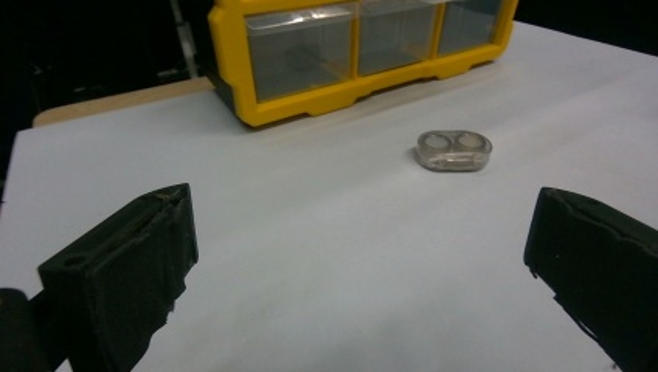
### As seen in the photo, which lies farther from the camera: the surface at <376, 236> or the surface at <441, 65>?
the surface at <441, 65>

### As seen in the photo, which lies farther from the camera: the surface at <500, 301> or the surface at <199, 194>?
the surface at <199, 194>

### As seen in the photo, which lies farther from the camera: the surface at <371, 234> or the surface at <497, 309>?
the surface at <371, 234>

### How far from the surface at <359, 307> is the surface at <199, 194>, in m?
0.158 m

### What depth would a depth sensor at the camera report for the surface at <359, 307>, in m?
0.197 m

